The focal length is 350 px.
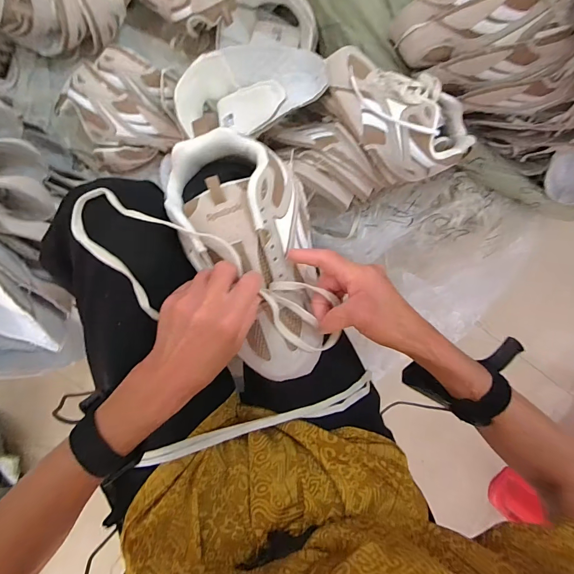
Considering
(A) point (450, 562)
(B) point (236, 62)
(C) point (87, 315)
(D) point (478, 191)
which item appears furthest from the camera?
(D) point (478, 191)

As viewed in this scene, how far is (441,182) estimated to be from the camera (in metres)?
0.63

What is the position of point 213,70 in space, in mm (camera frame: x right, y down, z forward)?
(-119, -351, 570)

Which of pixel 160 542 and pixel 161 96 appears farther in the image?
pixel 161 96

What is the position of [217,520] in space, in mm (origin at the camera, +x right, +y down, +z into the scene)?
(-69, 231, 348)

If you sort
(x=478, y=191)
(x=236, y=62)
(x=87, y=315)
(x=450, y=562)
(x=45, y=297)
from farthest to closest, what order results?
(x=478, y=191)
(x=236, y=62)
(x=45, y=297)
(x=87, y=315)
(x=450, y=562)

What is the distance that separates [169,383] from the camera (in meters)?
0.28

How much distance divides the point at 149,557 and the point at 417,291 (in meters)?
0.54

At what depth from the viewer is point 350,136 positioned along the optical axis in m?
0.52

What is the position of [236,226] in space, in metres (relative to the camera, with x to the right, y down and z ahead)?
(-0.046, -0.056, 0.322)

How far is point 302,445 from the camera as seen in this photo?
372 mm

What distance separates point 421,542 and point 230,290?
273 millimetres

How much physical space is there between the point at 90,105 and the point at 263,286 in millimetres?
466

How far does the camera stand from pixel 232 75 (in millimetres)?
588

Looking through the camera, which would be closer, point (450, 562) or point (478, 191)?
point (450, 562)

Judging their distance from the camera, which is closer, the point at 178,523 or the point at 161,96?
the point at 178,523

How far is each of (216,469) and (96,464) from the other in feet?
0.46

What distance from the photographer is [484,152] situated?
596 millimetres

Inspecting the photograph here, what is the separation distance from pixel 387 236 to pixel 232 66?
15.24 inches

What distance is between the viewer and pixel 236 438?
0.39 metres

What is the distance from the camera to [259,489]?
34.8cm

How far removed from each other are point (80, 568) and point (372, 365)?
78.3 centimetres

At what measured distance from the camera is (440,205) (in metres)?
0.65
